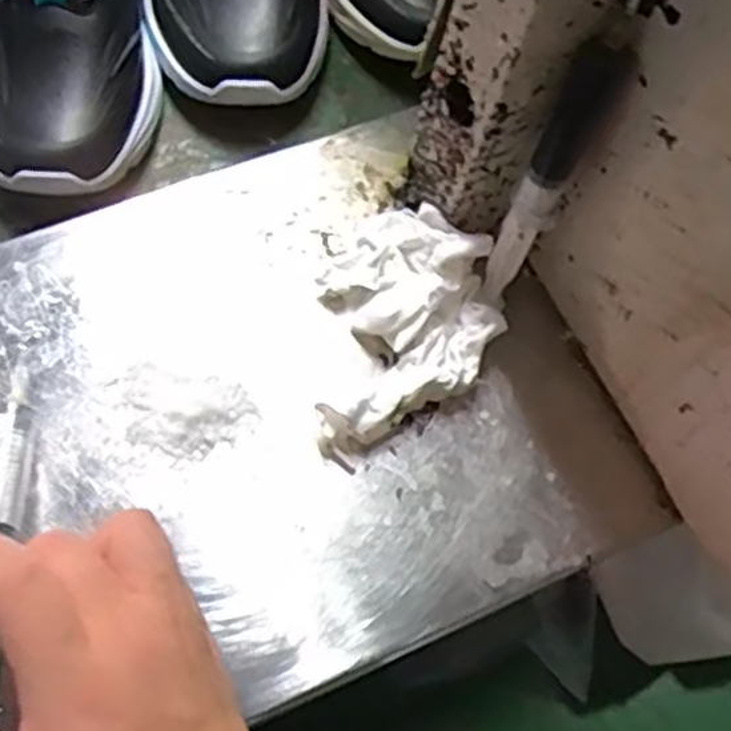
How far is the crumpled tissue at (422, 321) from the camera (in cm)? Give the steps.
Opposite edges: (353, 226), (352, 469)
True size ~ 10.6 cm
Apparent size = sqrt((353 - 352)**2 + (469 - 226)**2) = 243 px
Focal length ~ 890 px
Depth = focal length * true size / apparent size = 890 * 10.6 / 243 = 38.8 cm
